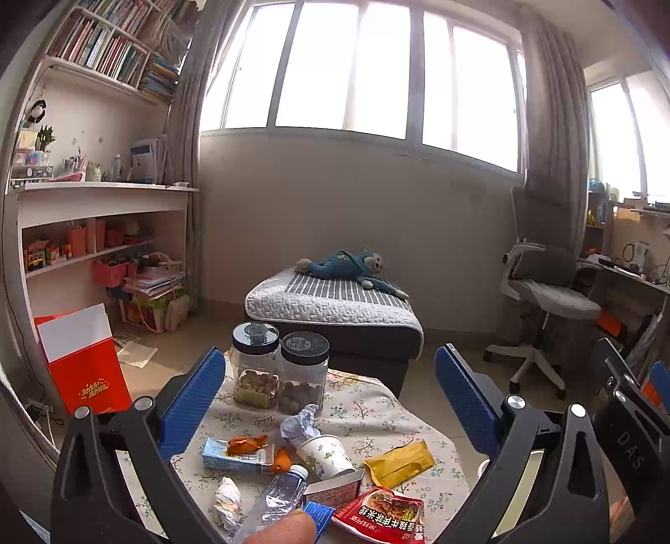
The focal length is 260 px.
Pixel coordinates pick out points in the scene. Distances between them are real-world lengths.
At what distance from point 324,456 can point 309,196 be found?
3.833ft

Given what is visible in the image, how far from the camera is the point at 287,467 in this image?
30.4 centimetres

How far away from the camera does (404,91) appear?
1.115 metres

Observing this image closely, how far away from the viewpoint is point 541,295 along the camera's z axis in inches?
32.65

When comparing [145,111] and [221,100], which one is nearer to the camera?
[145,111]

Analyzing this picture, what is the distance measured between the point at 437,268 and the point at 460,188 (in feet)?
1.495

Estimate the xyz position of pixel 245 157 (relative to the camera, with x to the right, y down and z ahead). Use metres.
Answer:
(-0.453, -0.645, 1.235)

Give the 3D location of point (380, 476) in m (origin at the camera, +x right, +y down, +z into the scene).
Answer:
(0.084, 0.330, 0.330)

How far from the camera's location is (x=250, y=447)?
1.098 ft

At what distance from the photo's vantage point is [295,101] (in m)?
1.174

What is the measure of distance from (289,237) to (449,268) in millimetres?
877

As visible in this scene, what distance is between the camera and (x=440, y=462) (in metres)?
0.357

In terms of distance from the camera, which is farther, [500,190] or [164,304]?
[500,190]

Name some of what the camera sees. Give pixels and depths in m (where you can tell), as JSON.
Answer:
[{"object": "low bed", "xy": [335, 305], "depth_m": 0.776}, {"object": "yellow packet", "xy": [398, 462], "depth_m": 0.347}, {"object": "crumpled wrapper", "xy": [300, 424], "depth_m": 0.366}, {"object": "paper cup", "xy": [327, 455], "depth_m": 0.329}, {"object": "floral cloth", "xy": [377, 414], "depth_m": 0.492}, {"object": "white paper ball", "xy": [225, 505]}]

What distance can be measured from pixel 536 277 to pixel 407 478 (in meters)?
1.238

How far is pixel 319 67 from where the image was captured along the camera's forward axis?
43.71 inches

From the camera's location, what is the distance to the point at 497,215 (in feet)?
3.990

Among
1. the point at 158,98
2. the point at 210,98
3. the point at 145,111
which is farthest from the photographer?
the point at 210,98
